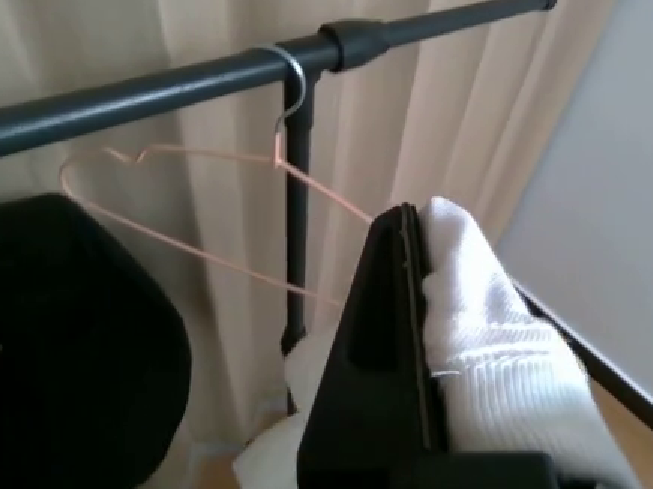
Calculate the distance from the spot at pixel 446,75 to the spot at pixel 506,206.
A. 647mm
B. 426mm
A.

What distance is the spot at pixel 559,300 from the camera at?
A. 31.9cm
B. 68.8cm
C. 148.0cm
C.

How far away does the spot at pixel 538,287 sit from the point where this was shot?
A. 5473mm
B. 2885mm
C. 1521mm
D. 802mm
C.

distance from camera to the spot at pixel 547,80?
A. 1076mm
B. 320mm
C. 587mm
A.

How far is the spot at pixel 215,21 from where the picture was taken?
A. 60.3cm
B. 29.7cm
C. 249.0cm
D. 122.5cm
A.

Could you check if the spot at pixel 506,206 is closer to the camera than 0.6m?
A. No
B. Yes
A.

